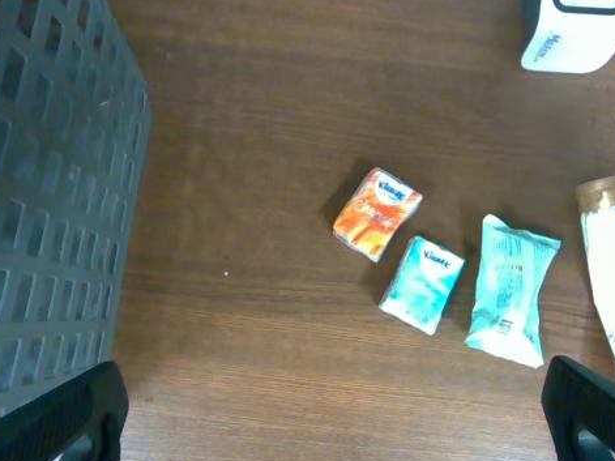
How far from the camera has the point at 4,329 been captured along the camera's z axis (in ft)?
0.79

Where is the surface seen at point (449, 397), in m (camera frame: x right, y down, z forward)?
(0.131, 0.154, 0.379)

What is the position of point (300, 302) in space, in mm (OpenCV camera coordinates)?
(-5, 68, 402)

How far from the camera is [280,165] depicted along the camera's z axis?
43.1cm

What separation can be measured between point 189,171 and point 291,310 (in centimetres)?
17.1

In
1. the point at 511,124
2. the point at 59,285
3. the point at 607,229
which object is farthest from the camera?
the point at 511,124

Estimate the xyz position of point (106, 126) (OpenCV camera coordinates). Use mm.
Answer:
(-155, -81, 338)

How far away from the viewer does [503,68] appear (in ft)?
1.46

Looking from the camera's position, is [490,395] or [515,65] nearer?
[490,395]

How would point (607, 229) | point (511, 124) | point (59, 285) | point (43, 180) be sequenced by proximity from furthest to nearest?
1. point (511, 124)
2. point (607, 229)
3. point (59, 285)
4. point (43, 180)

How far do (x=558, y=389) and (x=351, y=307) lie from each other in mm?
316

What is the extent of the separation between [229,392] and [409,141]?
11.78 inches

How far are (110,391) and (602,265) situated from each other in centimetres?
41.0

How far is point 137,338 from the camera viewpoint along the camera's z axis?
40.2 centimetres

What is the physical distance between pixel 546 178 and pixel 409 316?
8.21 inches

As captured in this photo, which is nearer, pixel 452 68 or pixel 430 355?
pixel 430 355

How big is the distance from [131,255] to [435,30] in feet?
1.30

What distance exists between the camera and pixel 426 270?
37.3cm

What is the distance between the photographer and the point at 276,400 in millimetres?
386

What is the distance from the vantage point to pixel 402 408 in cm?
37.9

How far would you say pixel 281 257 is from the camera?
41.1 centimetres

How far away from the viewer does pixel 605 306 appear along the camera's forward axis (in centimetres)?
36.7

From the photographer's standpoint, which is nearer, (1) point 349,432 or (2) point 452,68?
(1) point 349,432
